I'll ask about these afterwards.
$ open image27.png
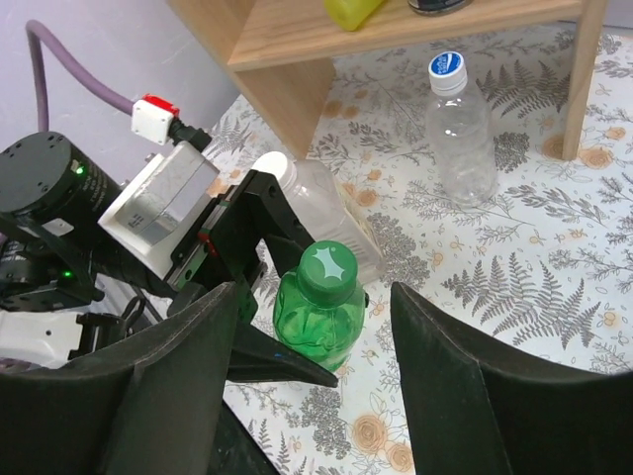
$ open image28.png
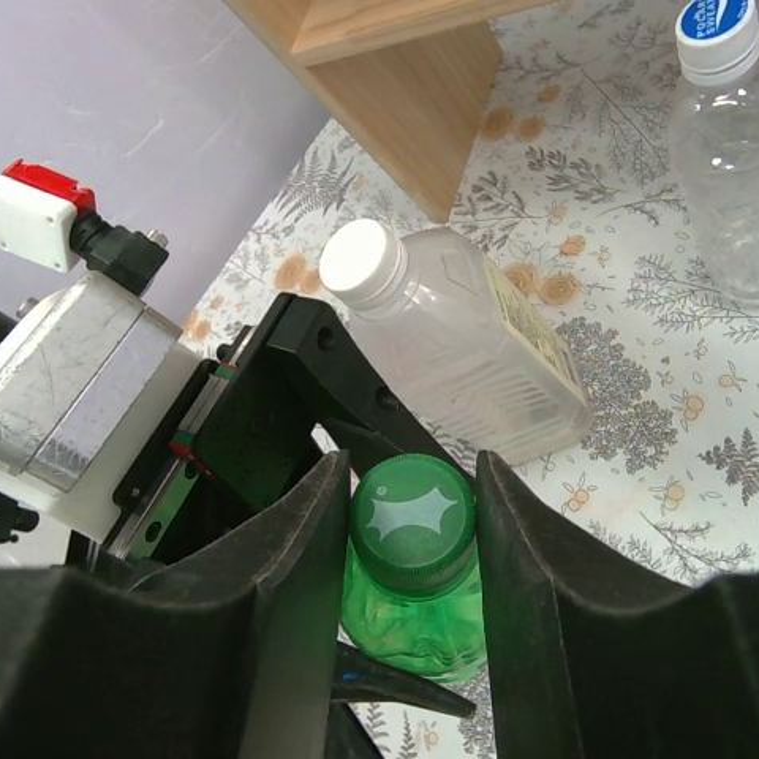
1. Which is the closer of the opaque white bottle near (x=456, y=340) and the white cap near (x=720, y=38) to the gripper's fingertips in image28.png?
the opaque white bottle
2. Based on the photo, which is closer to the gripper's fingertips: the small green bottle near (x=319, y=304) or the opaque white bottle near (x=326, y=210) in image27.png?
the small green bottle
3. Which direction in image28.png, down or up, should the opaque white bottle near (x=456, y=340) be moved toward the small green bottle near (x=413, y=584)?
down
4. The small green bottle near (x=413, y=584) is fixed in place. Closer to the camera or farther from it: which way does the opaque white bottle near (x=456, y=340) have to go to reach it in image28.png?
closer
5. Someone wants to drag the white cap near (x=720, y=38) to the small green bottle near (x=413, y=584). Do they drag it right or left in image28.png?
left
